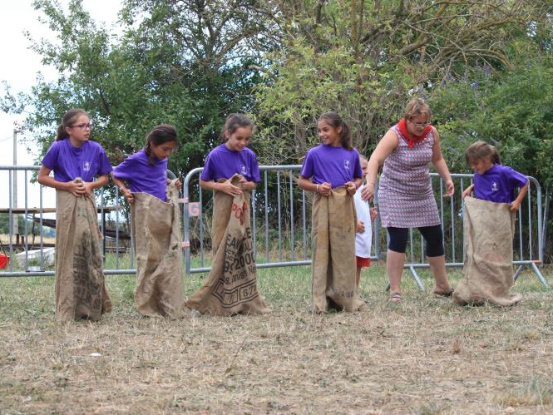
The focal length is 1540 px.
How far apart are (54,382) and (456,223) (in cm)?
1310

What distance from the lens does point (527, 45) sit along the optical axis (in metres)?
28.0

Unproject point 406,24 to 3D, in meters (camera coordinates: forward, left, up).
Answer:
(24.82, -2.09, 2.94)

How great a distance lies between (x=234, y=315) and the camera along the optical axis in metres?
12.1

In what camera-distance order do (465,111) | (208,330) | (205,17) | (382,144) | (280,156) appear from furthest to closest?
(205,17) > (280,156) > (465,111) > (382,144) > (208,330)

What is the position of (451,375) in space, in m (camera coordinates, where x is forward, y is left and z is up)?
(7.75, -0.88, -0.84)

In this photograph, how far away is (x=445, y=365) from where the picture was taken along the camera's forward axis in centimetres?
820

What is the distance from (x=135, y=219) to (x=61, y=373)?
4.25 meters

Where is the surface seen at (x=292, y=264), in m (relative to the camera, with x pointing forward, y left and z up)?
(16.45, -0.17, -0.61)

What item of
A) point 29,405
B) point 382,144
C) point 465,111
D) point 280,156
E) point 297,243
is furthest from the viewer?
point 280,156

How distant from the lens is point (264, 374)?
26.0 ft

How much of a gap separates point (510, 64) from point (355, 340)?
17.8 m

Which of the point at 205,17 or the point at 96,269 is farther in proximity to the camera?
the point at 205,17

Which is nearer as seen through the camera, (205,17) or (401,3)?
(401,3)

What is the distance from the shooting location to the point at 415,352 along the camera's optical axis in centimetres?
894

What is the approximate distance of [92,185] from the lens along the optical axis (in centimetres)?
1157

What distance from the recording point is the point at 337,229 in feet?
39.9

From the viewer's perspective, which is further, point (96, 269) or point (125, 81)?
point (125, 81)

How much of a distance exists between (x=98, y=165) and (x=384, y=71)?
1396 cm

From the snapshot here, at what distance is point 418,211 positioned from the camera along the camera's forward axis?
519 inches

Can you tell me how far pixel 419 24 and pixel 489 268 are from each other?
13.6 meters

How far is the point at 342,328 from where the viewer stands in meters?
10.5

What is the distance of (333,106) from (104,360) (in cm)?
1514
